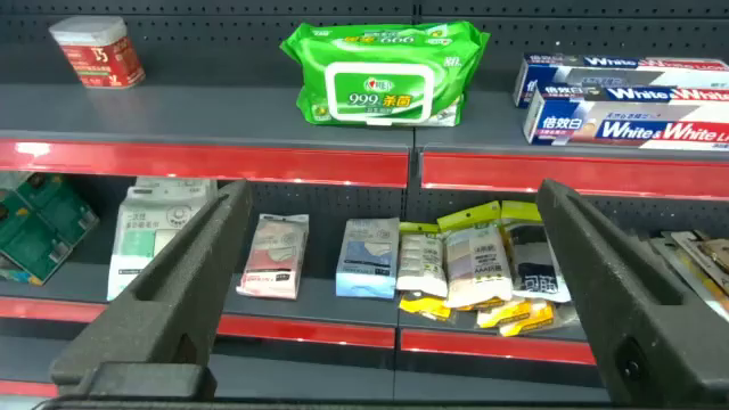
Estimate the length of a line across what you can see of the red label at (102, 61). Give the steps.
Physical span ≈ 5.8 cm
Endpoints: (101, 47), (106, 86)
Apparent span = √((106 - 101)² + (86 - 47)²) = 39 px
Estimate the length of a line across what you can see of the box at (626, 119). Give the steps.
Physical span ≈ 6.4 cm
Endpoints: (626, 146), (628, 88)
Apparent span = √((628 - 626)² + (146 - 88)²) = 58 px
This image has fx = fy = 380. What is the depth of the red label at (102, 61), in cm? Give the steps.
Depth = focal length × physical span / apparent span = 380 × 5.8 / 39 = 56.5 cm
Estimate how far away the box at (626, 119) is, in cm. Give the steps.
Depth = focal length × physical span / apparent span = 380 × 6.4 / 58 = 41.9 cm
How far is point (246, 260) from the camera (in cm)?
84.9
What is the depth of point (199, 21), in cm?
68.1
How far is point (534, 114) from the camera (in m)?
0.413
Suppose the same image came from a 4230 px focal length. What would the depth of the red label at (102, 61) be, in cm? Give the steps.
Depth = focal length × physical span / apparent span = 4230 × 5.8 / 39 = 629.1 cm
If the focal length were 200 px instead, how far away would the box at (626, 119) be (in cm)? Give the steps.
Depth = focal length × physical span / apparent span = 200 × 6.4 / 58 = 22.1 cm
